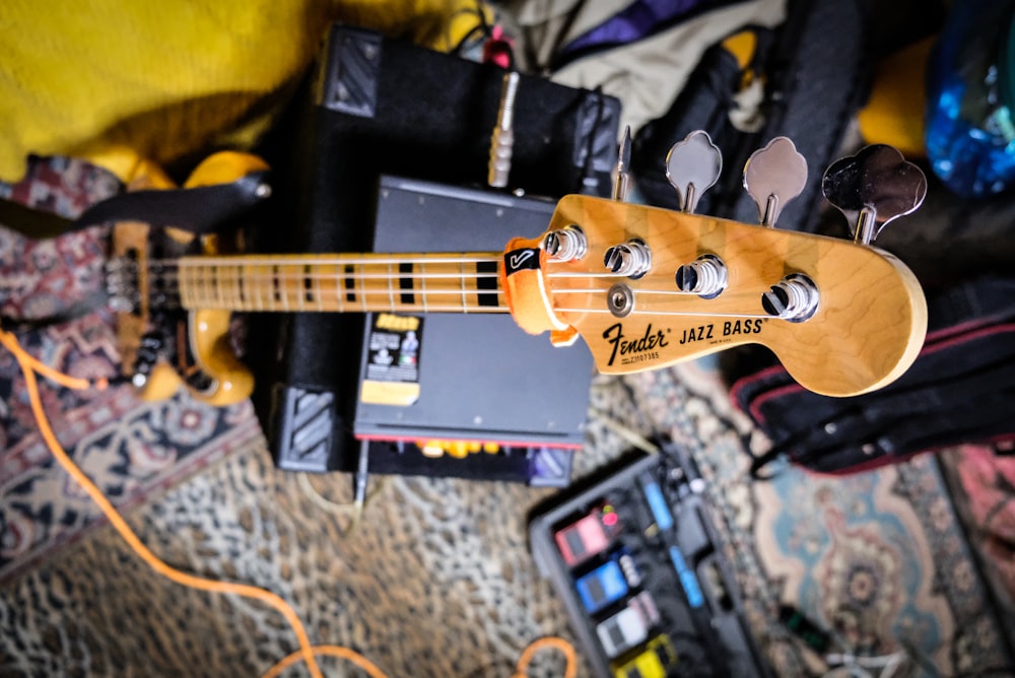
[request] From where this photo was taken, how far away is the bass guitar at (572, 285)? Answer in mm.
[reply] Approximately 594 millimeters.
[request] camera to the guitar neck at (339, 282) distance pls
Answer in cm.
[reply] Approximately 72.0 centimeters.
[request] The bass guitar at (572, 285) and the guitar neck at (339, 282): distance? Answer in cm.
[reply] Approximately 21.4 centimeters.
